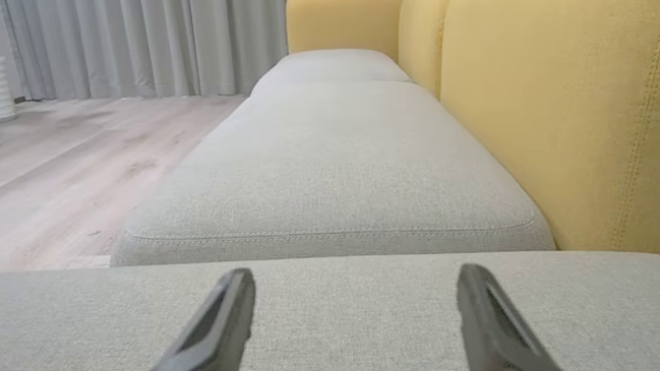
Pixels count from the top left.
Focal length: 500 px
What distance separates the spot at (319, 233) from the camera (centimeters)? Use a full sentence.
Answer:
Seen from the camera, the spot at (319, 233) lies at a depth of 58.1 cm.
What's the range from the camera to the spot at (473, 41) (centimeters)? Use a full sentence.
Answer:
The spot at (473, 41) sits 116.9 cm from the camera.
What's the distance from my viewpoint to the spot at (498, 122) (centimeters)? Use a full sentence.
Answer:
Relative to the camera, the spot at (498, 122) sits at a depth of 93.0 cm.
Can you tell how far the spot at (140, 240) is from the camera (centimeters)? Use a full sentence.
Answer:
By my estimate, the spot at (140, 240) is 60.1 cm from the camera.
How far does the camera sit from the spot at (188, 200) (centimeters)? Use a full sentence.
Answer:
In camera coordinates, the spot at (188, 200) has a depth of 65.0 cm.
